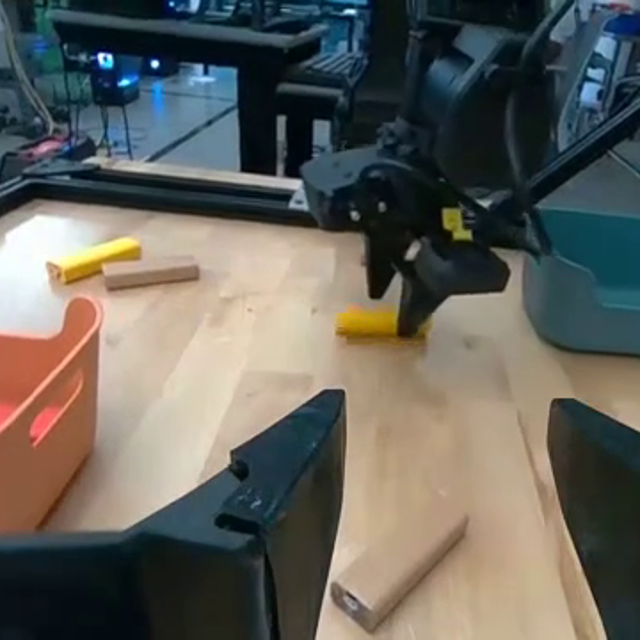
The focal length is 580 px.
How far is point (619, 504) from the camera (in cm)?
8.0
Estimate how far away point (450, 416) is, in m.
0.382
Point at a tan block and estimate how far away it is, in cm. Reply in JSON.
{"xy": [402, 569], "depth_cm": 26.2}
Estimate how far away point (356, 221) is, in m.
0.377
